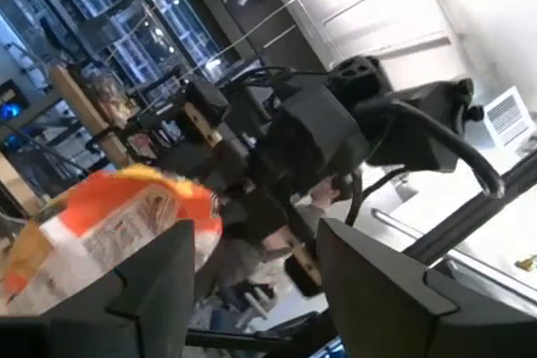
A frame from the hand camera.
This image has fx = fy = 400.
| the packet at [117, 211] left/right from fingers | Left: 5.2 centimetres. |
| the packet at [117, 211] offset from fingertips along pointing direction | 3.8 centimetres. |
